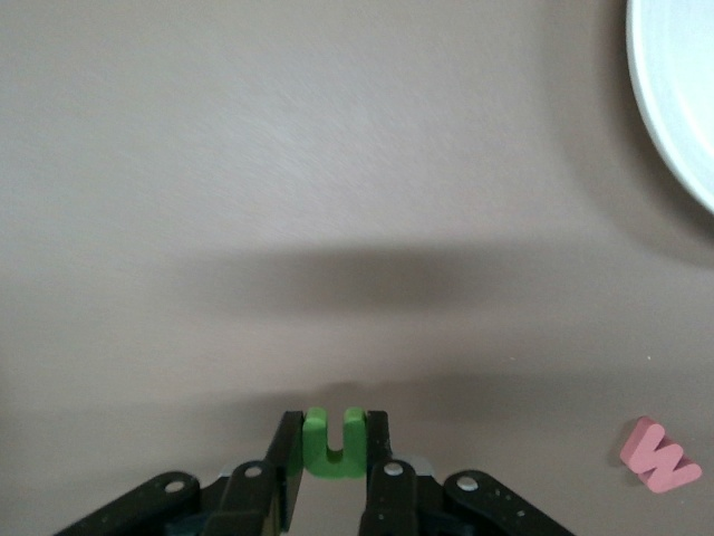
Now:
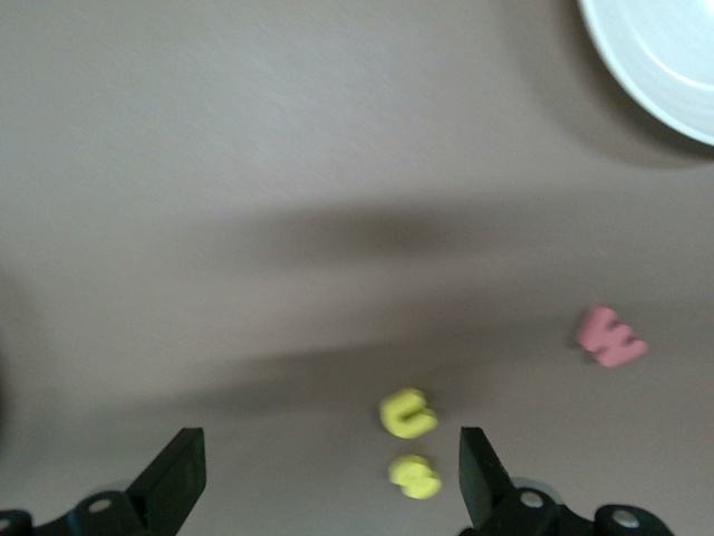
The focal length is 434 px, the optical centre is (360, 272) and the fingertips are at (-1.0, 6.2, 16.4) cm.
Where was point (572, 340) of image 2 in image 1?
[614, 456]
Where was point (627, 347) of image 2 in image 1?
[678, 471]
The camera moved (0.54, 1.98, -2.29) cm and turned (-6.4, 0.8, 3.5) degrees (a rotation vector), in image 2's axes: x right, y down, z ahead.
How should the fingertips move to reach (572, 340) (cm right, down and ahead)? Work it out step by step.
In image 1: (614, 456)
Lens distortion: small
Without the rotation = (614, 456) rotated by (6.4, -0.8, -3.5) degrees = (605, 385)
Shift in y = 385 - 340 = 45 px
Pixels from centre = 385 - 272 = 113 px
Depth = (focal length * move down - pixels from centre * move ahead) / shift = (434 * 1.98 - 113 * (-2.29)) / 45 = (859.32 - (-258.77)) / 45 = 1118.09 / 45 = 24.8 cm
Right of the camera = (x - centre x) * depth / focal length = (572 - 360) * 24.8 / 434 = 12.1 cm
Down from the camera = (y - centre y) * depth / focal length = (340 - 272) * 24.8 / 434 = 3.9 cm
Offset = (right, down, depth) - fingertips = (12.1, 3.9, 24.8) - (-1.0, 6.2, 16.4) = (13.1, -2.3, 8.4) cm
If I closed now, would that point be between the fingertips? no
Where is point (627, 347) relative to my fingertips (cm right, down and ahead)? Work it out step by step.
In image 1: (678, 471)
Lens distortion: small
Without the rotation = (678, 471) rotated by (6.4, -0.8, -3.5) degrees = (666, 395)
Shift in y = 395 - 347 = 48 px
Pixels from centre = 395 - 272 = 123 px
Depth = (focal length * move down - pixels from centre * move ahead) / shift = (434 * 1.98 - 123 * (-2.29)) / 48 = (859.32 - (-281.67)) / 48 = 1140.99 / 48 = 23.8 cm
Right of the camera ≈ 14.8 cm
Down from the camera ≈ 4.2 cm
Offset = (right, down, depth) - fingertips = (14.8, 4.2, 23.8) - (-1.0, 6.2, 16.4) = (15.8, -2.0, 7.4) cm
If I closed now, would that point be between the fingertips? no
